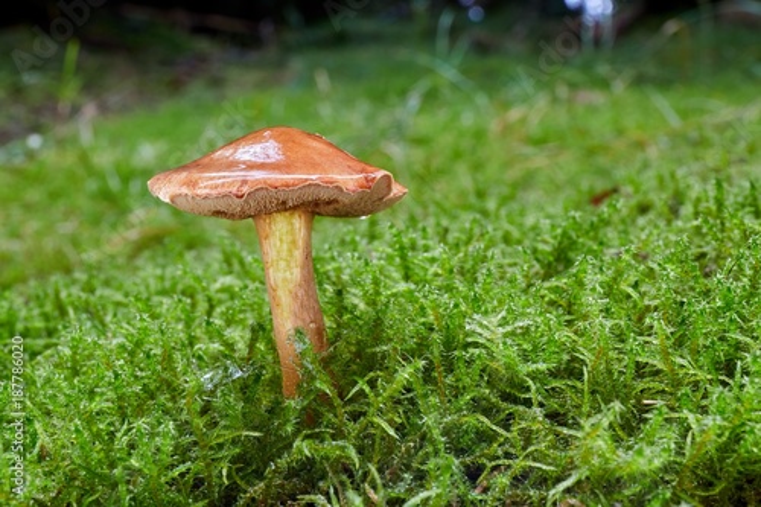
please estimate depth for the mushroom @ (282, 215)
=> approx. 11.5in
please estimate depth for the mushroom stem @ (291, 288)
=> approx. 11.8in
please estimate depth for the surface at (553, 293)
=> approx. 13.1in
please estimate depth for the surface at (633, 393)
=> approx. 11.0in
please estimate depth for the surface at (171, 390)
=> approx. 12.2in
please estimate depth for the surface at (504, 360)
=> approx. 11.3in
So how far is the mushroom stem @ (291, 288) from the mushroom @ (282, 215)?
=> approx. 0.9in
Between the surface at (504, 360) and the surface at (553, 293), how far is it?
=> approx. 2.1in
